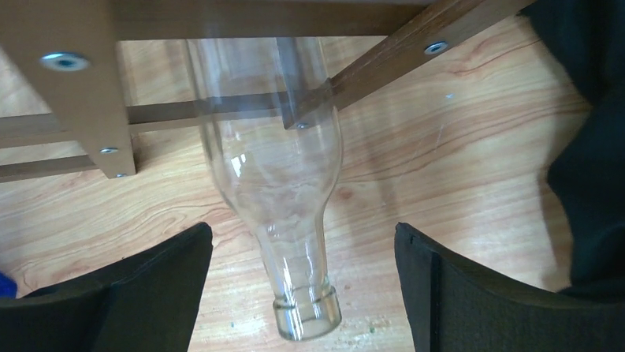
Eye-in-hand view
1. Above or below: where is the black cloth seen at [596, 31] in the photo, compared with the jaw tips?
above
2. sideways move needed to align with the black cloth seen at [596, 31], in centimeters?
12.7 to the right
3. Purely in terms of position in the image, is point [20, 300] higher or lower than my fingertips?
lower
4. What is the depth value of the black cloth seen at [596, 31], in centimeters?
14.5
